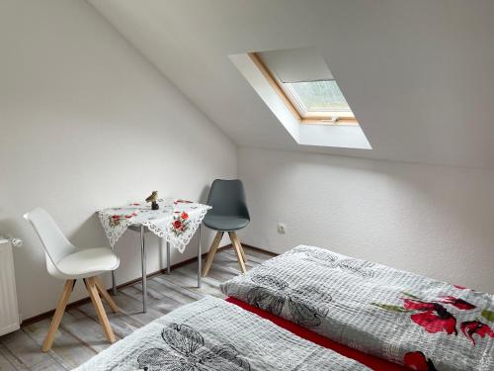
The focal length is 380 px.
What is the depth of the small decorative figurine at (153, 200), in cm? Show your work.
Edges: (153, 191), (153, 209)
Actual size ~ 14.8 cm
Size in the image = 209 - 191 = 18 px
Distance = focal length * actual size / size in the image = 380 * 14.8 / 18 = 312.4 cm
